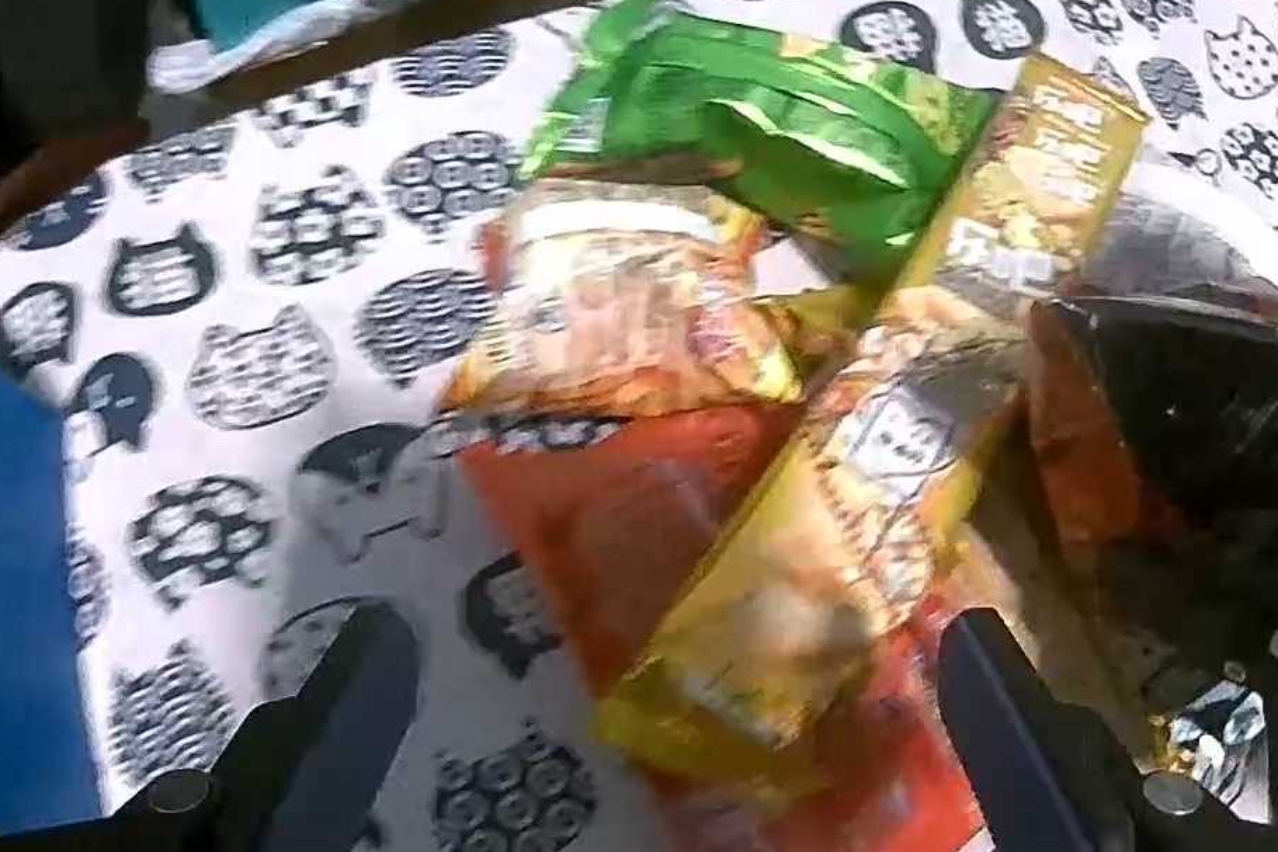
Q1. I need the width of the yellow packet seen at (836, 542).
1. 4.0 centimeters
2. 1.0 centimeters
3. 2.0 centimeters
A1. 1.

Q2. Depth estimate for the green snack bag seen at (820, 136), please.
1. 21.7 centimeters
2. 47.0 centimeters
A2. 1.

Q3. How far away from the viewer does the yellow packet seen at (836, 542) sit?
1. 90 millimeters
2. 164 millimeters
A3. 2.

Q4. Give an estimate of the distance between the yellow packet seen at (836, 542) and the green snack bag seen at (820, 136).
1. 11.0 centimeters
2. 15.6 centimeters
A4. 1.

